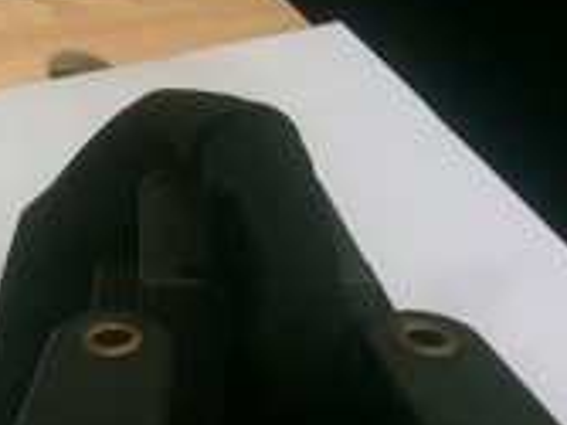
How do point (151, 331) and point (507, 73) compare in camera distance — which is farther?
point (507, 73)

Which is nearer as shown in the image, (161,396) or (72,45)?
(161,396)

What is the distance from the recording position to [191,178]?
10.7 centimetres

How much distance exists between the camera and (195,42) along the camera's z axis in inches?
20.88

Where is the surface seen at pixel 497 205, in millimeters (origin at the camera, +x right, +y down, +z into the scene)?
(147, -5, 551)

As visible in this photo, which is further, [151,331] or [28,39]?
[28,39]

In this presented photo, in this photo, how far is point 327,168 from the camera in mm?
477

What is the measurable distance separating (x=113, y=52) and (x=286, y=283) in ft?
1.400

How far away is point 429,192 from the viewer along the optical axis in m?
0.518

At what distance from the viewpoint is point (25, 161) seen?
0.354 m

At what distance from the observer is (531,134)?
3.704 feet

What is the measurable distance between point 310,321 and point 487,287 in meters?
0.421

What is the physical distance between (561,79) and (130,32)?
76.2 centimetres

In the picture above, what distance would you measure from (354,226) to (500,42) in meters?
0.789

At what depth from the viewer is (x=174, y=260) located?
8.9cm

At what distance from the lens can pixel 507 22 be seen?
3.725 ft

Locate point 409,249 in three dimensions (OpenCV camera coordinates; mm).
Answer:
(73, 22, 467)
